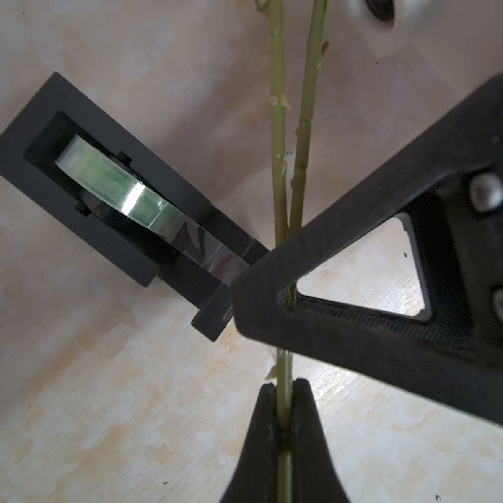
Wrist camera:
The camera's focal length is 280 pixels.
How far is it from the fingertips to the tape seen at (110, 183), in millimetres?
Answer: 94
